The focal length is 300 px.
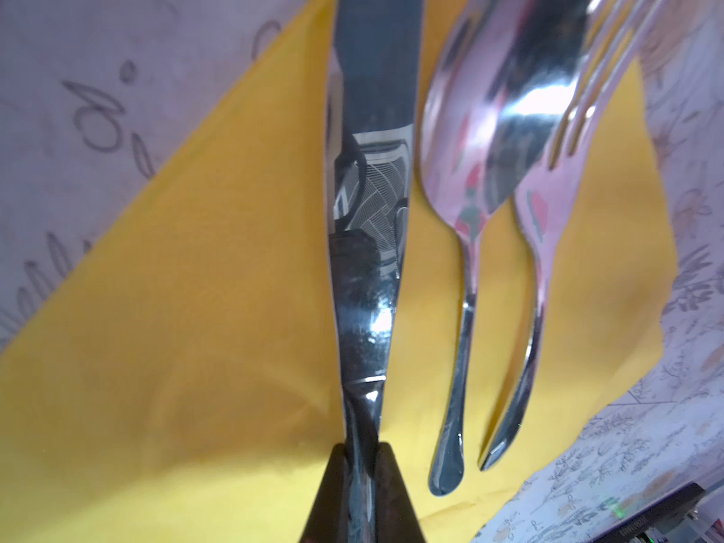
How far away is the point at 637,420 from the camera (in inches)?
7.28

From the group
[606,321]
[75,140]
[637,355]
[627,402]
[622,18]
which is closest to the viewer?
[75,140]

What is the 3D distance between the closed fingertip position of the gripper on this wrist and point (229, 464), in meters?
0.04

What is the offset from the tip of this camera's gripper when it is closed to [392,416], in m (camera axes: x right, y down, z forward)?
(0.011, -0.010, 0.007)

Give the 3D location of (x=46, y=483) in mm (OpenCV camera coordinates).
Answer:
(-73, 46, 68)

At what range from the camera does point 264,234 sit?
2.46 inches

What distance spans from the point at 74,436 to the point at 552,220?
12.9 cm

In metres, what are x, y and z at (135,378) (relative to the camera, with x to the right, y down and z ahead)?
(-0.050, 0.022, 0.066)

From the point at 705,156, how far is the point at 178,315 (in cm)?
16.5

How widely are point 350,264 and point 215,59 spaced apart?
0.136ft

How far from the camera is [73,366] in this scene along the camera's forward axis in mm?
61

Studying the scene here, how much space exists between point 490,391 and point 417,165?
8.6cm

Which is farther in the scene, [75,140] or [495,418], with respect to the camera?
[495,418]

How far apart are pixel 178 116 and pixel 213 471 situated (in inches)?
3.24

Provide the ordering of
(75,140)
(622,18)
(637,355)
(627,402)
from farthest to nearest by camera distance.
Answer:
(627,402)
(637,355)
(622,18)
(75,140)

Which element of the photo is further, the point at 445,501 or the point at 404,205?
the point at 445,501

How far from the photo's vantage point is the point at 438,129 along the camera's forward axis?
0.06 m

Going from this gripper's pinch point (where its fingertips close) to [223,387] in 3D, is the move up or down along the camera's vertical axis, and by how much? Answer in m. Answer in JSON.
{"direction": "up", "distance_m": 0.028}

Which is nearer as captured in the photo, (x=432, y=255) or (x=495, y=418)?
(x=432, y=255)

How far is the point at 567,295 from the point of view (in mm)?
104

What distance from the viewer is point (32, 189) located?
50 mm

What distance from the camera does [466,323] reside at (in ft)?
0.30

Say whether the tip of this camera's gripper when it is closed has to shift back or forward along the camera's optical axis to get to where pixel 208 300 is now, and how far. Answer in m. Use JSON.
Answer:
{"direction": "back", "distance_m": 0.028}

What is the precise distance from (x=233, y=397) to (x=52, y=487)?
0.04 m

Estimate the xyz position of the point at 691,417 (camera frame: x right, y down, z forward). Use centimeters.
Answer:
(24.2, 10.0, 21.8)

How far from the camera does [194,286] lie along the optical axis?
0.06 m

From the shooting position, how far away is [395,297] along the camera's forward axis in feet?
0.24
